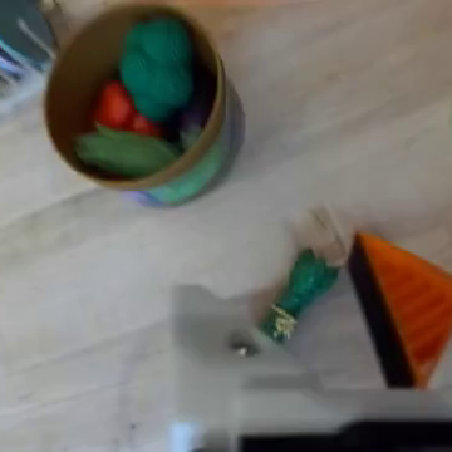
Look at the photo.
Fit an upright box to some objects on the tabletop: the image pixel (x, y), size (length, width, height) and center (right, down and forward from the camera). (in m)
brown round container: [91, 58], [0.142, 0.139, 0.096], [-0.058, -0.089, 0.378] m

